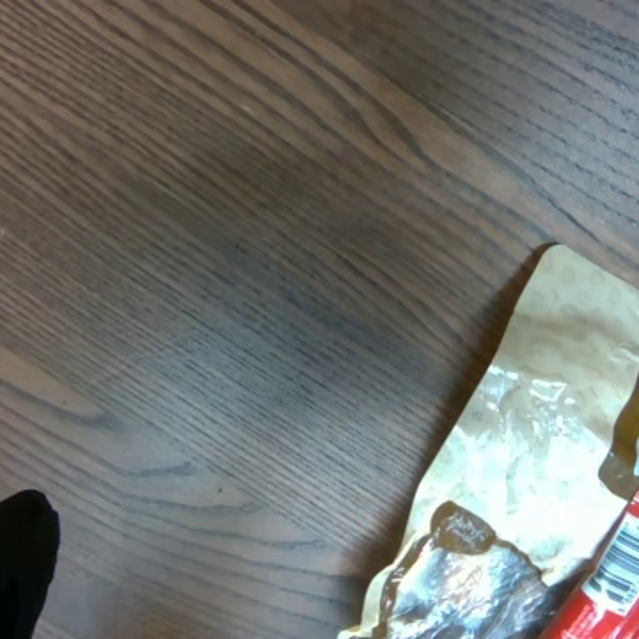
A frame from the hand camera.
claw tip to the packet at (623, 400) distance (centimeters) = 12.8
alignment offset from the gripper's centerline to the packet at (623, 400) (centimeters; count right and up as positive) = 8.9, -3.3
